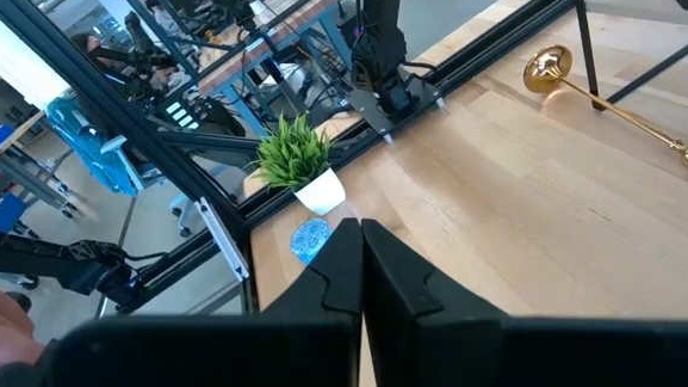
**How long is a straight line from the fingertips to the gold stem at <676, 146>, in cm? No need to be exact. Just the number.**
43

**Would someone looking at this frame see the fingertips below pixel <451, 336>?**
no

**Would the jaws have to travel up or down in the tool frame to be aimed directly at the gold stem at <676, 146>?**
down

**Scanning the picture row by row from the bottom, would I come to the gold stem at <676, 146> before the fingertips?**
no

